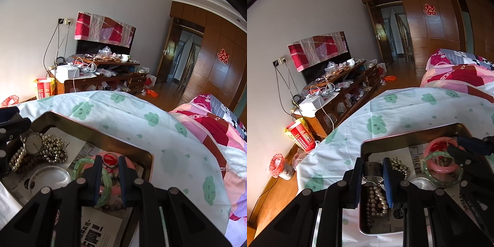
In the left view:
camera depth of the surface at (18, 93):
0.897 m
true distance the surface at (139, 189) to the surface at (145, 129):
0.208 m
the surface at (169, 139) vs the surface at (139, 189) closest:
the surface at (139, 189)
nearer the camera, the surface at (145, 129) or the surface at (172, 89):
the surface at (145, 129)
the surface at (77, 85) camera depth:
0.987 m
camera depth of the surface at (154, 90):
2.537 m
